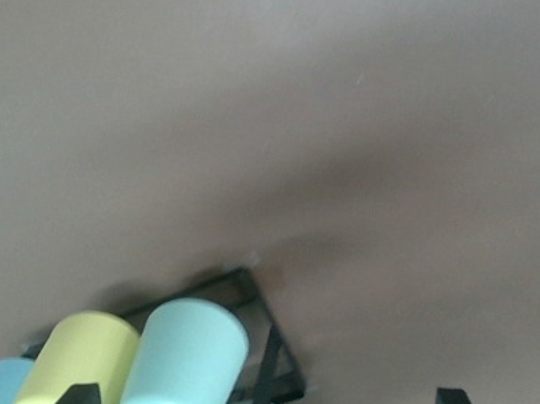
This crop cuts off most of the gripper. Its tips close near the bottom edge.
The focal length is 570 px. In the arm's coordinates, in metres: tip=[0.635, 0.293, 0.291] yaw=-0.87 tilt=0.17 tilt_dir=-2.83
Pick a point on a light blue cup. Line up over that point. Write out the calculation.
Light blue cup: pixel (195, 344)
Going straight down, the gripper lands at: (318, 167)
Gap right in the image: about -0.073 m
Gap up in the image: about -0.089 m
Image right, in the arm's axes = (cos(yaw), sin(yaw)) = (cos(-0.87), sin(-0.87)) = (0.645, -0.764)
Image up, in the arm's axes = (-sin(yaw), cos(yaw)) = (0.764, 0.645)
Move = gap right * image right + gap up * image up = -0.073 * (0.645, -0.764) + (-0.089) * (0.764, 0.645) = (-0.115, -0.002) m
Goal = tip + move = (0.635, 0.293) + (-0.115, -0.002) = (0.520, 0.291) m
Distance to move = sqrt((-0.115)^2 + (-0.002)^2) = 0.115 m
Lined up before moving (within 0.02 m)? 0.115 >= 0.02, so no
